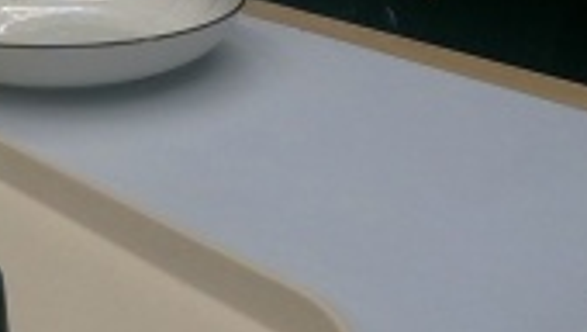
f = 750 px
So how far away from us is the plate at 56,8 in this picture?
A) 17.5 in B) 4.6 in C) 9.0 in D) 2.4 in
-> A
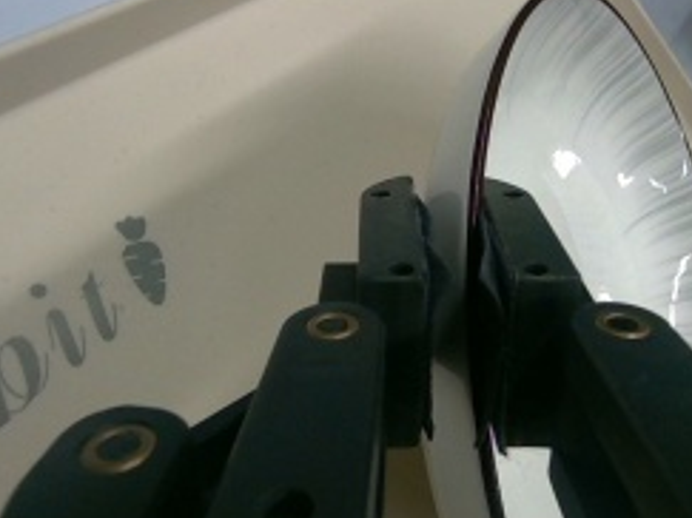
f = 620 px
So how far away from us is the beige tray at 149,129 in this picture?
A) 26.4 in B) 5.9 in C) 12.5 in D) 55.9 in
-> B
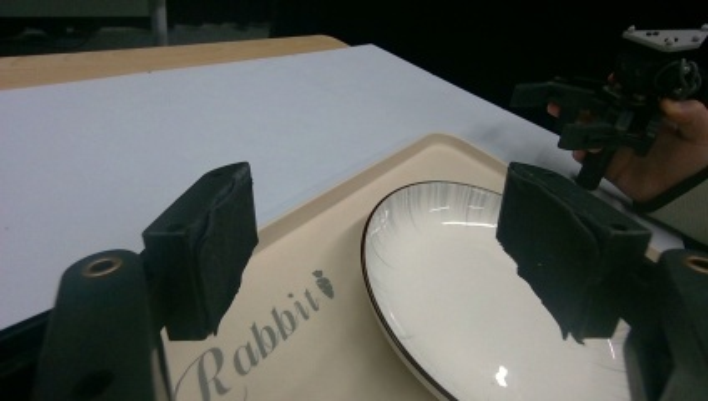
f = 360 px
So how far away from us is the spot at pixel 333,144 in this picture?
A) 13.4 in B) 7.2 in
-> A
